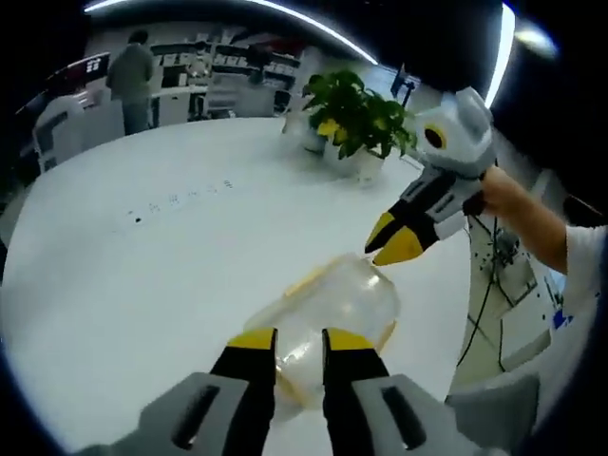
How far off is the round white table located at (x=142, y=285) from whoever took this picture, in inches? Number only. 8.0
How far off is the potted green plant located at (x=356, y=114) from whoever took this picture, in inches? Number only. 17.3
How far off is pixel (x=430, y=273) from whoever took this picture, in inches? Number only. 15.3
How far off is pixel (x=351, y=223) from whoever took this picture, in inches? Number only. 16.9
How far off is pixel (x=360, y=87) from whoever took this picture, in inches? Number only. 18.4
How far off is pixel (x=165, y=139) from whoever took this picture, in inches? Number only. 21.0
